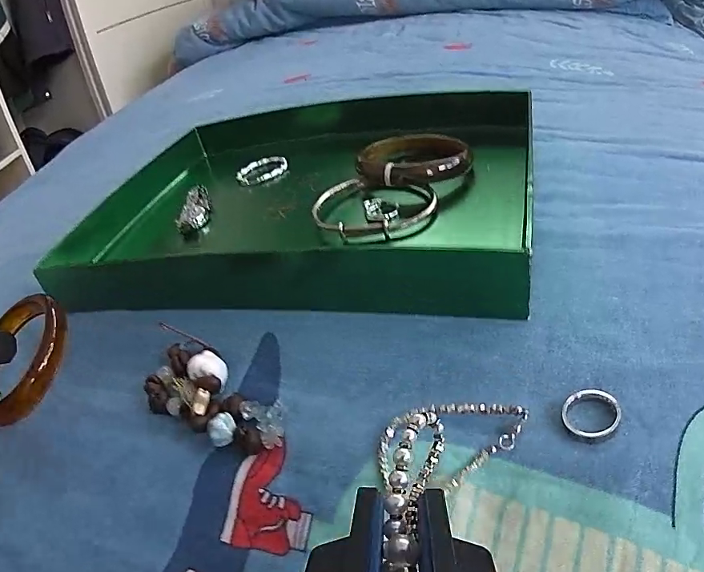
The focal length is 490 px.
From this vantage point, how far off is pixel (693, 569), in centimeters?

10.0

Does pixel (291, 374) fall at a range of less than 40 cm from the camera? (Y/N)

Y.

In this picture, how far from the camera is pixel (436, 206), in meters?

0.277

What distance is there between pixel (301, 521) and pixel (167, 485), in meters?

0.060

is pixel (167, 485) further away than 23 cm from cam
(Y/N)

N.

